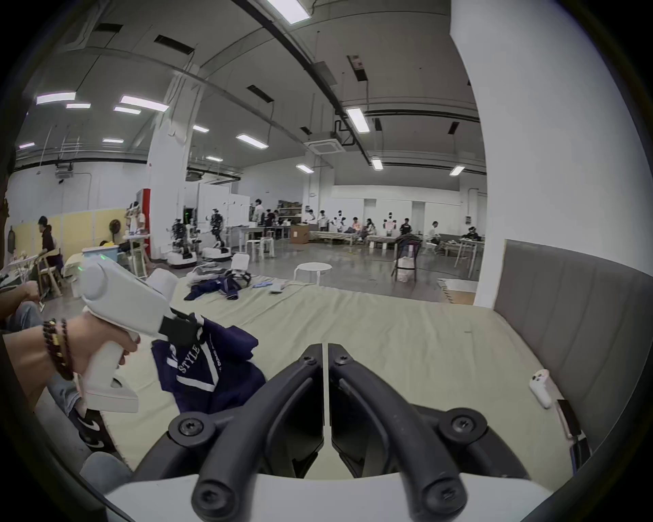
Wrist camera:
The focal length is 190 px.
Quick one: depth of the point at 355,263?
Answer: approximately 14.4 feet
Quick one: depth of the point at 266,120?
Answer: approximately 15.8 feet
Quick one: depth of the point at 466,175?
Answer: approximately 19.4 feet
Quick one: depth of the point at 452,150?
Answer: approximately 20.4 feet
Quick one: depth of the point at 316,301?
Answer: approximately 3.0 feet
